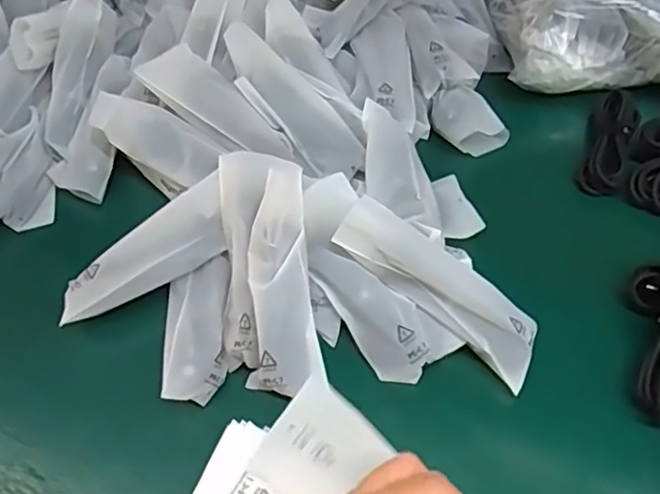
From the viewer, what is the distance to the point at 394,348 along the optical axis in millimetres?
413

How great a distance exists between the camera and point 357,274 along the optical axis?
0.422 meters

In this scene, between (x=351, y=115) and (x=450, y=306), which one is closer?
(x=450, y=306)

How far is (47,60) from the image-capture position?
1.793 feet

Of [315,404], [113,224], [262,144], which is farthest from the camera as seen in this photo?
[113,224]

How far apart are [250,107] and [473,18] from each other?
25.7cm

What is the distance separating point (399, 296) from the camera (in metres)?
0.425

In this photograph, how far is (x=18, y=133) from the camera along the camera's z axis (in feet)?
1.722

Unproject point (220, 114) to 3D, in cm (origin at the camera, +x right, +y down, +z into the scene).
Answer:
(-8.5, -10.3, 49.2)

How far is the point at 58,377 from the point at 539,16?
0.489m

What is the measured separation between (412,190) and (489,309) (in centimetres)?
10.6

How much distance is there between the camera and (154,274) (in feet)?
1.440

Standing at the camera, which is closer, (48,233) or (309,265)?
(309,265)

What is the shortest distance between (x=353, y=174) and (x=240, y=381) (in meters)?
0.175

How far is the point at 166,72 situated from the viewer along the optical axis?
1.650 feet

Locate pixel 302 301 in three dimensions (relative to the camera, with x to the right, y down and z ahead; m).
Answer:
(-0.017, 0.034, 0.400)

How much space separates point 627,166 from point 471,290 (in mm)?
196

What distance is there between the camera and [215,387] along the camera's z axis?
1.347ft

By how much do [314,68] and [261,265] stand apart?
0.199m

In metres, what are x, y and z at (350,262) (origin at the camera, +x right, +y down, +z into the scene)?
(0.014, 0.011, 0.425)

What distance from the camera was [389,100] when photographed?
50.7cm

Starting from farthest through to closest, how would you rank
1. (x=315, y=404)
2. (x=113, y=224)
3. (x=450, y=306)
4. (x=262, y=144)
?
(x=113, y=224)
(x=262, y=144)
(x=450, y=306)
(x=315, y=404)

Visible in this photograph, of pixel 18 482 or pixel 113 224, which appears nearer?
pixel 18 482
